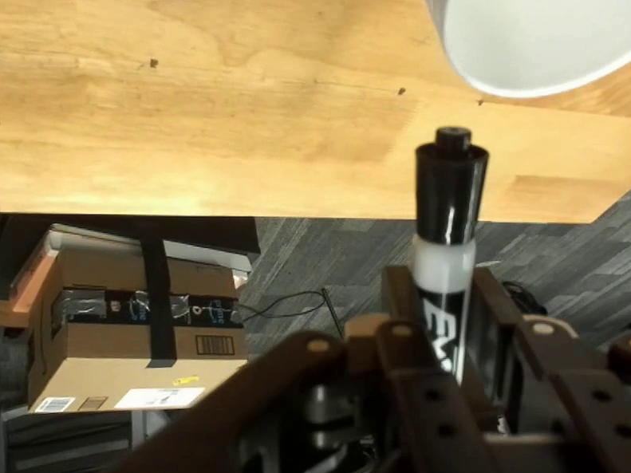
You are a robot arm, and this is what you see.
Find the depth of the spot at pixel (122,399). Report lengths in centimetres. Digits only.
114.1
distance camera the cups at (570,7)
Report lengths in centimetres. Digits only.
19.8
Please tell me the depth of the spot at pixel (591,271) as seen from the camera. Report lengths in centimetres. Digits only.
305.1
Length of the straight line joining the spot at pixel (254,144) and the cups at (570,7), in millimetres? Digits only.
248
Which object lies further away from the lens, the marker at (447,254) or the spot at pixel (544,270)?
spot at pixel (544,270)
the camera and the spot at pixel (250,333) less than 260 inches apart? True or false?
true
